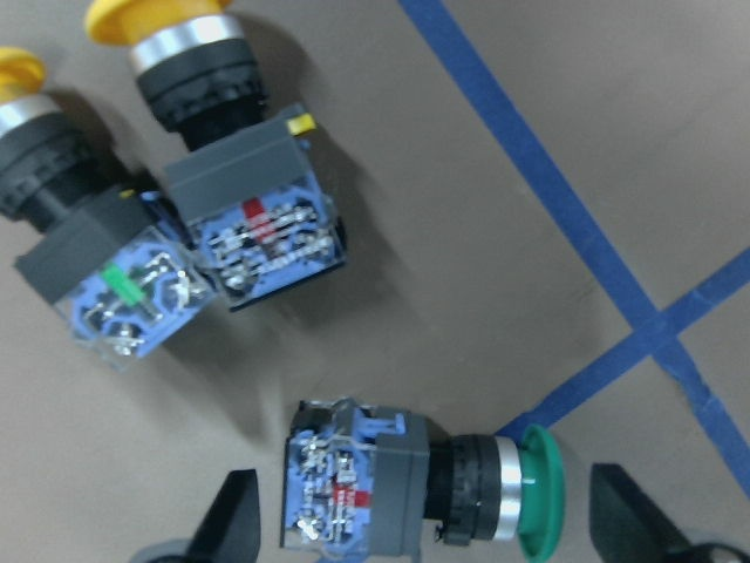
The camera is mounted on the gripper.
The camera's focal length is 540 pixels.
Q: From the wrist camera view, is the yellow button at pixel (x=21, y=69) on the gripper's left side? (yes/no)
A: yes
